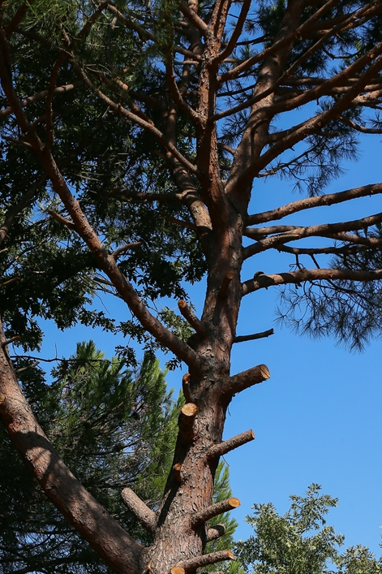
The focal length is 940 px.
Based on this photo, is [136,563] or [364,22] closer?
[136,563]

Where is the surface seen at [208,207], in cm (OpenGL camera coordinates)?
(11, 50, -599)

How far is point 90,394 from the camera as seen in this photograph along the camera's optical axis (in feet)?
24.3

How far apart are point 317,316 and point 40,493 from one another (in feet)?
8.76

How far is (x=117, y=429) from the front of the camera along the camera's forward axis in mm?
7488

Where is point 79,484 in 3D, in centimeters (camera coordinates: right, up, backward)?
(-63, -112, -531)

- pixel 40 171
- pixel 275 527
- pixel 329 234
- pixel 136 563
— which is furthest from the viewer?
pixel 275 527

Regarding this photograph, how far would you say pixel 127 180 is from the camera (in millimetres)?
8032

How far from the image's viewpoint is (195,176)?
22.6 ft

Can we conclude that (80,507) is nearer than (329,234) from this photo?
Yes

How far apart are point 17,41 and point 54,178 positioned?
3.18 metres

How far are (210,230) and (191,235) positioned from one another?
89.3 inches

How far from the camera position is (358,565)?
1406 cm

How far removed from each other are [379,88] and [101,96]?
2.23 m

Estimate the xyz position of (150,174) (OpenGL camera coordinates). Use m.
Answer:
(-0.35, 0.96, -8.14)

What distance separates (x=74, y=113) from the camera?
25.8 ft

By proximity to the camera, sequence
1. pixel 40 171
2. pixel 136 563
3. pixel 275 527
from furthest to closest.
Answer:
pixel 275 527 > pixel 40 171 > pixel 136 563

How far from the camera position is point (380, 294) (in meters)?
7.64

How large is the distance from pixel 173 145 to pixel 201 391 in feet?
6.16

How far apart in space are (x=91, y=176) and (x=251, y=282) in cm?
213

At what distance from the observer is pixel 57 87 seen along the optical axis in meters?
7.50

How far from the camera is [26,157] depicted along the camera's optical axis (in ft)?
26.2
